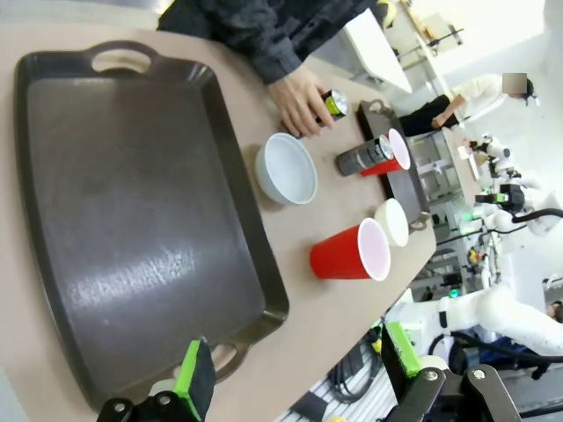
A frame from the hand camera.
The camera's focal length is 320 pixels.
What's farther from the viewpoint: the can seen at <333, 105> or the spot at <517, 112>?
The spot at <517, 112>

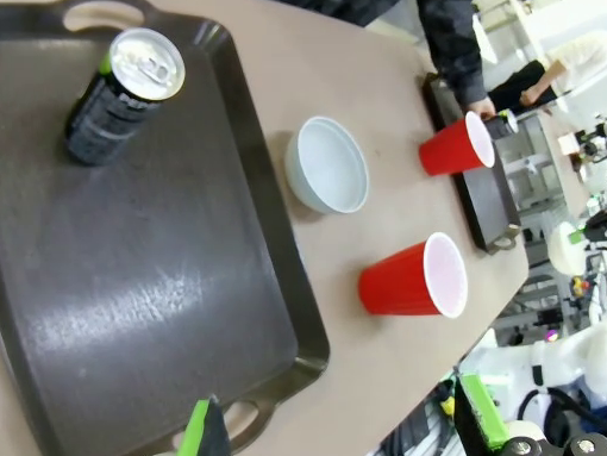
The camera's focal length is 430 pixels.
What's farther from the viewpoint: the loose bowl seen at <329, 164> or the spot at <74, 74>?
The loose bowl seen at <329, 164>

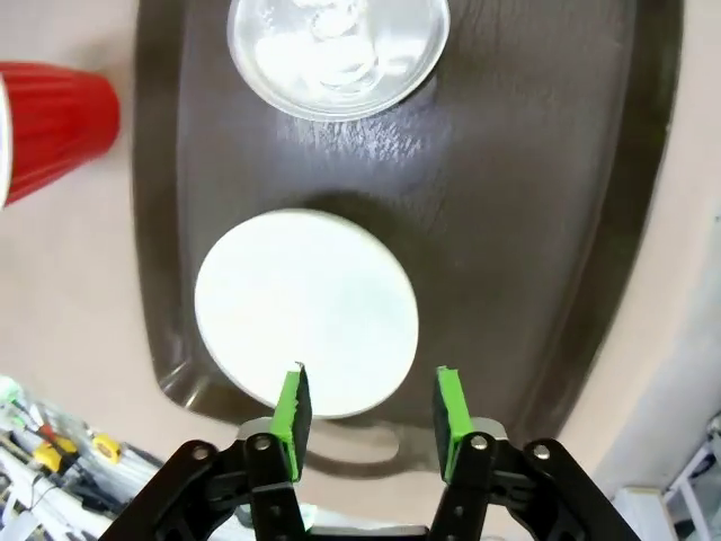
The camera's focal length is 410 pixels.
What's farther from the viewpoint: the spot at <371, 145> or the spot at <162, 373>?
The spot at <162, 373>

